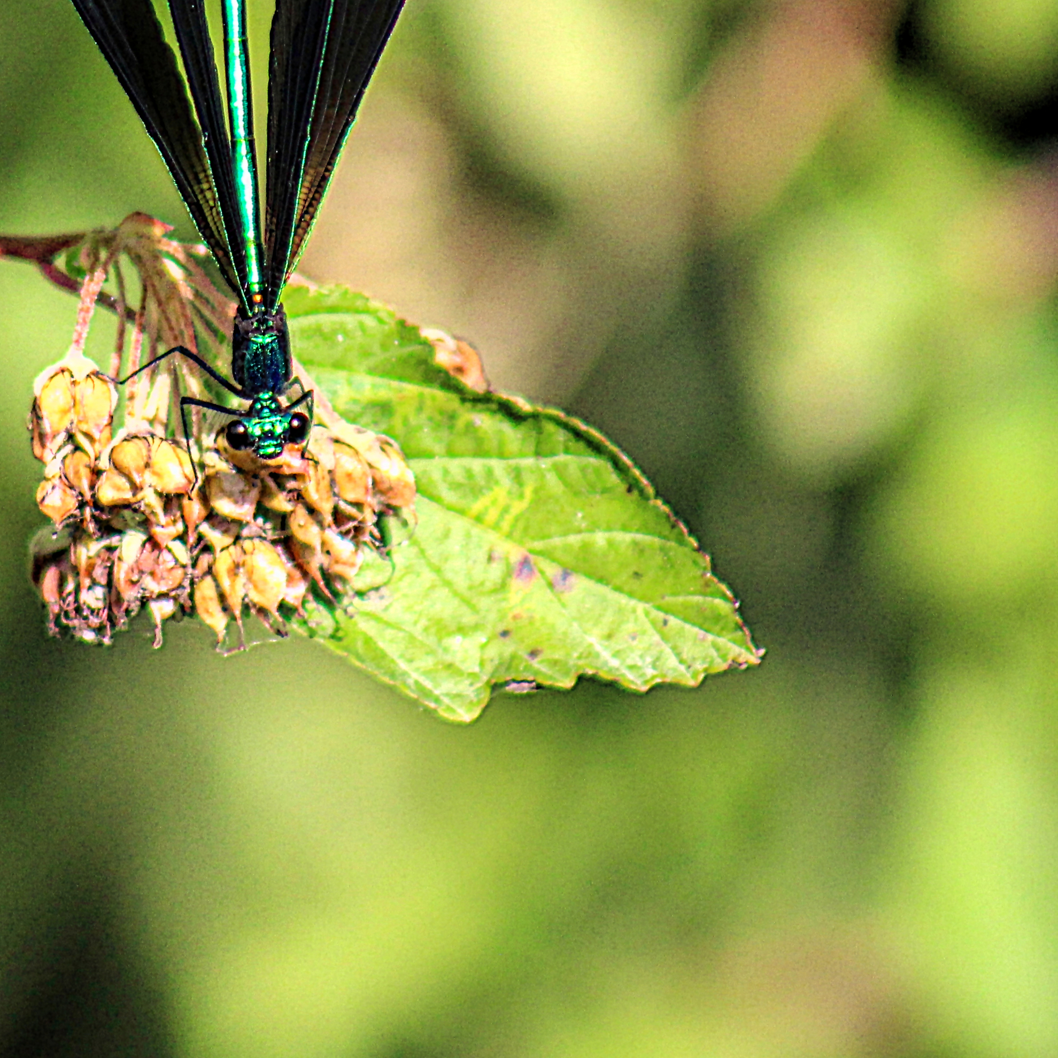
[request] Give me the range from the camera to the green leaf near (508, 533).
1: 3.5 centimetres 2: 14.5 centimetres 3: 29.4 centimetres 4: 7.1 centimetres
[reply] 2
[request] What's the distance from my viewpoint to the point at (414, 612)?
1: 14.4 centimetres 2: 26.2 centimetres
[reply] 1
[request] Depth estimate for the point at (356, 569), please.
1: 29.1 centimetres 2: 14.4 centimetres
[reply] 2
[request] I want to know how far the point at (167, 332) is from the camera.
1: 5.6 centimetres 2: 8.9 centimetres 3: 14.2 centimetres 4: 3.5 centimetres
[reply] 3
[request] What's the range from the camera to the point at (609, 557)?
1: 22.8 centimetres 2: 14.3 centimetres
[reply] 2
